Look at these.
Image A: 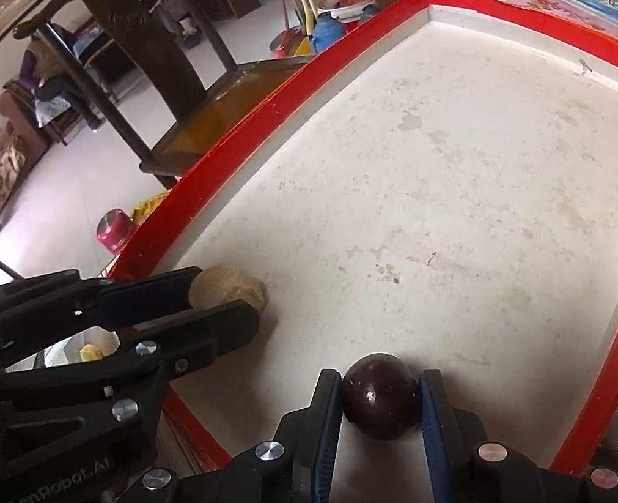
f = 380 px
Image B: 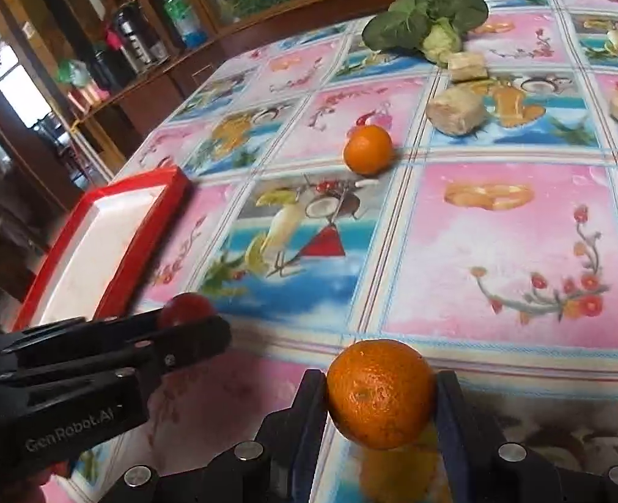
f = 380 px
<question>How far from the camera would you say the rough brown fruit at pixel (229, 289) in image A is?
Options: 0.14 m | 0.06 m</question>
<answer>0.14 m</answer>
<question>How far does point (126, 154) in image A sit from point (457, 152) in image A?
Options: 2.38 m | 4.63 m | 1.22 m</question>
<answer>2.38 m</answer>
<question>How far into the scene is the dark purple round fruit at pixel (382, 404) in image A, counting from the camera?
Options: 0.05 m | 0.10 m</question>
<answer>0.10 m</answer>
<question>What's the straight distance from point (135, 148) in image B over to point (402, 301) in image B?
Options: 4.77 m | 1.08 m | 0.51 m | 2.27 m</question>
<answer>2.27 m</answer>
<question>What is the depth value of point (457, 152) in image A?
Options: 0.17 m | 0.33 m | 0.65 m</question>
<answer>0.17 m</answer>
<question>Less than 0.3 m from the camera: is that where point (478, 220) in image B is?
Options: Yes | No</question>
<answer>Yes</answer>
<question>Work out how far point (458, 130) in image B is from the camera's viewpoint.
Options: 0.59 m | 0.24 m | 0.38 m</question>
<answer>0.24 m</answer>
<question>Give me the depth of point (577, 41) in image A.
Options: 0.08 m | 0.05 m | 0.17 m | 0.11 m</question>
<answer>0.17 m</answer>
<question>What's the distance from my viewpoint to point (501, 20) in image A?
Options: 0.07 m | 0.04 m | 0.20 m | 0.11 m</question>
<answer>0.20 m</answer>
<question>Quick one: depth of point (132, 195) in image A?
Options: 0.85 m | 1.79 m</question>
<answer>1.79 m</answer>
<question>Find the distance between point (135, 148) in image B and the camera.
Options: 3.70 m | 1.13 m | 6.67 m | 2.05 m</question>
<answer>2.05 m</answer>
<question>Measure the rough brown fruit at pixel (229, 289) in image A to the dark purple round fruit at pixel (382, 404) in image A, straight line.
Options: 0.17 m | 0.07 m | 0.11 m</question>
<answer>0.07 m</answer>
